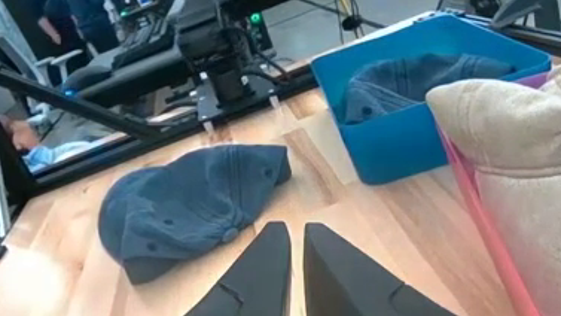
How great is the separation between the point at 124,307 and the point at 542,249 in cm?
32.7

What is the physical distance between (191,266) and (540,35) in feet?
1.632

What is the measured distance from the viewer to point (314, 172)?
1.690ft

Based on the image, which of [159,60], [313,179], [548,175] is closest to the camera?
[548,175]

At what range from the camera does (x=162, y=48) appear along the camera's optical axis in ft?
3.701

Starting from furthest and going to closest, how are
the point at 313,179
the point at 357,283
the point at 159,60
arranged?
1. the point at 159,60
2. the point at 313,179
3. the point at 357,283

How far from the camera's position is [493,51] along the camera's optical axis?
0.538 meters

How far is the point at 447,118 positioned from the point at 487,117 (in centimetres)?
3.5

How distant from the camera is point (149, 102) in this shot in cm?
104.2

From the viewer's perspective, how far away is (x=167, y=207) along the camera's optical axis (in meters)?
0.471

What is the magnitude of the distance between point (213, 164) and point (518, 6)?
46.2cm

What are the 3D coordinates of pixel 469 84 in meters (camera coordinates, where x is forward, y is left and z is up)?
(0.305, -0.116, 0.045)

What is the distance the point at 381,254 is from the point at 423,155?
10.9cm

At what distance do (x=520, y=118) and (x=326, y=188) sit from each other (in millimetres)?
236

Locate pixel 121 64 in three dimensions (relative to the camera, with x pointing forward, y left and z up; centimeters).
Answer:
(112.6, 38.0, 22.1)

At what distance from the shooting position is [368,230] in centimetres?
39.7

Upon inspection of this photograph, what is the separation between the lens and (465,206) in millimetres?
385

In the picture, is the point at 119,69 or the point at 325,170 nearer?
the point at 325,170

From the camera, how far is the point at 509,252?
0.254m

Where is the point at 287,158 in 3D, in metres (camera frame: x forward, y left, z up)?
(0.525, -0.007, -0.001)

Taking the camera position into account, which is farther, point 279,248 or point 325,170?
point 325,170

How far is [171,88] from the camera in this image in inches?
41.60

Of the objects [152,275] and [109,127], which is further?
[109,127]
